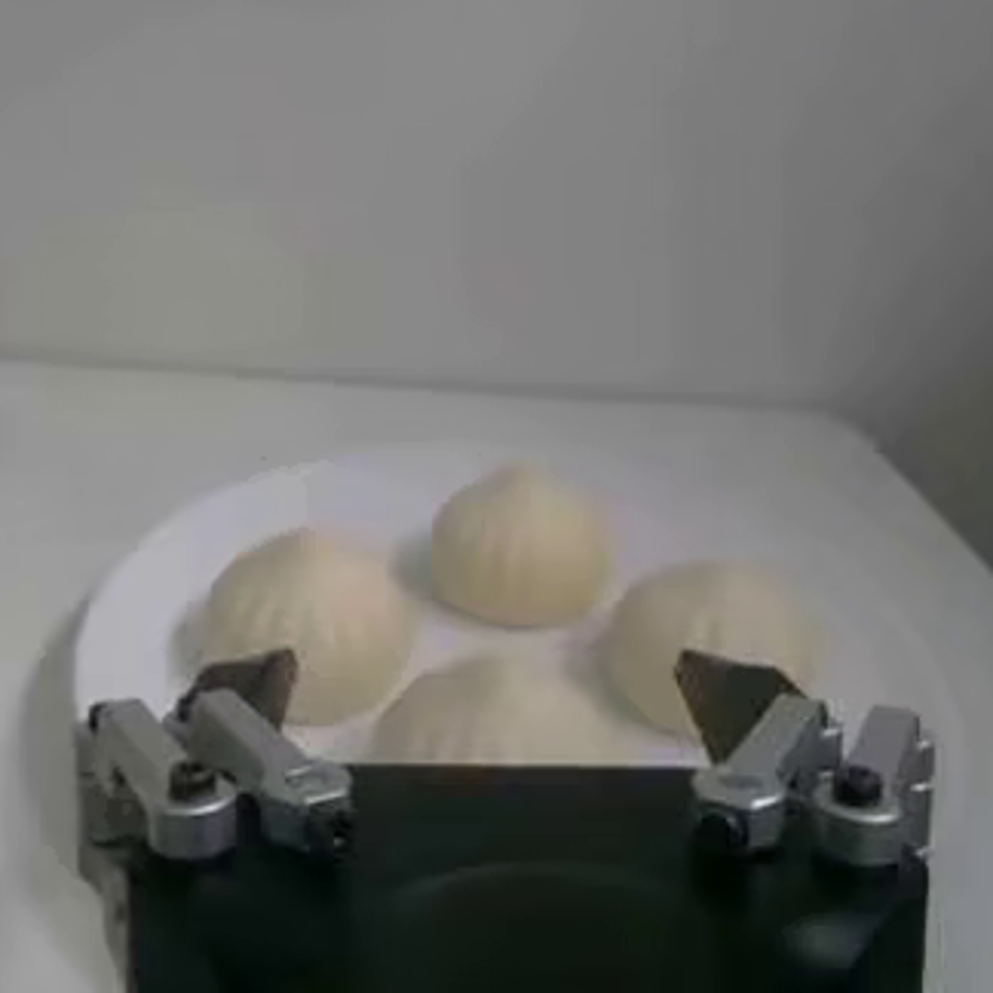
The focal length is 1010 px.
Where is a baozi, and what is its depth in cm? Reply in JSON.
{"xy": [516, 544], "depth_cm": 40.4}
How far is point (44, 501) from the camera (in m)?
0.510
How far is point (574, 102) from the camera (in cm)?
59.5
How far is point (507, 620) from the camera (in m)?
0.416
